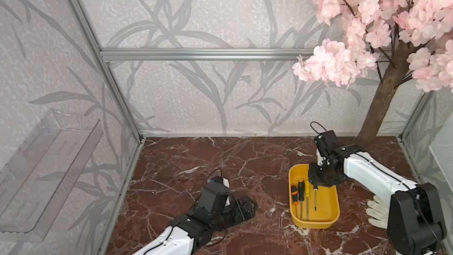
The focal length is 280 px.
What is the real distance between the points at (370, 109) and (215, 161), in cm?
61.7
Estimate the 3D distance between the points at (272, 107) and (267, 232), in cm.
51.2
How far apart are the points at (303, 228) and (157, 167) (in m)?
0.619
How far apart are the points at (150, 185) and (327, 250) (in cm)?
68.6
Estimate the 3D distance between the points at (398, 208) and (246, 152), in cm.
73.7
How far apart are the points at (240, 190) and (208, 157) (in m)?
0.214
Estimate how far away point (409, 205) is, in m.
0.531
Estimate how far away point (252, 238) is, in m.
0.933
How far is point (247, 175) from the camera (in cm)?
110.1
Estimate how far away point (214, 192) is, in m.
0.648
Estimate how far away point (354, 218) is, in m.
0.978
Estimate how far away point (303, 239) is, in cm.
92.9
